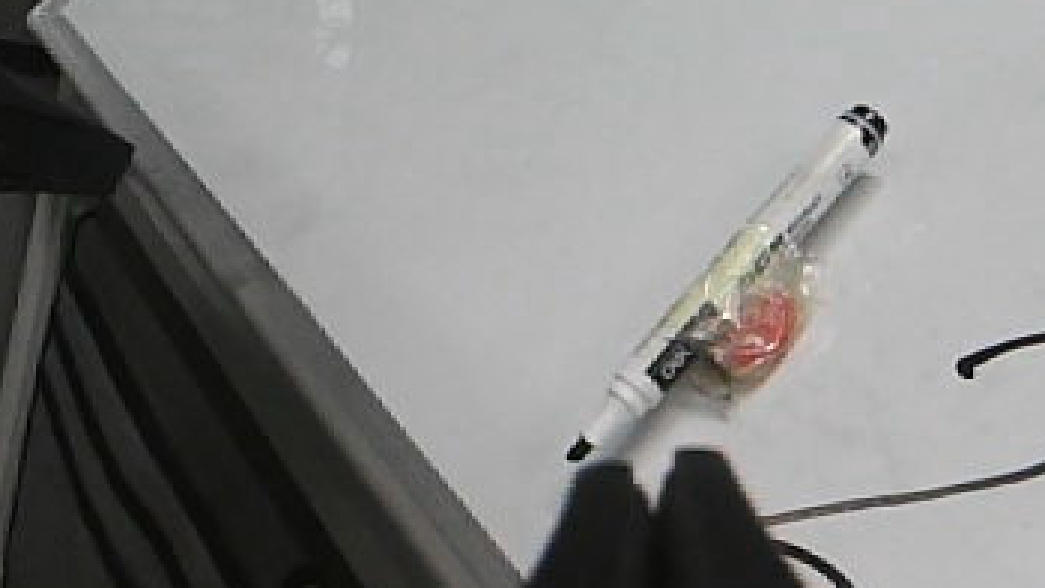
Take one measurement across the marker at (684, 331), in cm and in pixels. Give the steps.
Physical size ≈ 14.3 cm
Edges: (573, 458), (877, 113)
Size in pixels = √((877 - 573)² + (458 - 113)²) = 460 px
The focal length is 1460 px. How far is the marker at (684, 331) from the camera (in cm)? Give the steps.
Depth = focal length × physical size / size in pixels = 1460 × 14.3 / 460 = 45.4 cm
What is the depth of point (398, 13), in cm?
68.7
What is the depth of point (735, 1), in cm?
56.4
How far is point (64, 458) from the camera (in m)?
0.86
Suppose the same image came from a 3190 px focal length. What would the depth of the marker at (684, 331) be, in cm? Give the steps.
Depth = focal length × physical size / size in pixels = 3190 × 14.3 / 460 = 99.2 cm
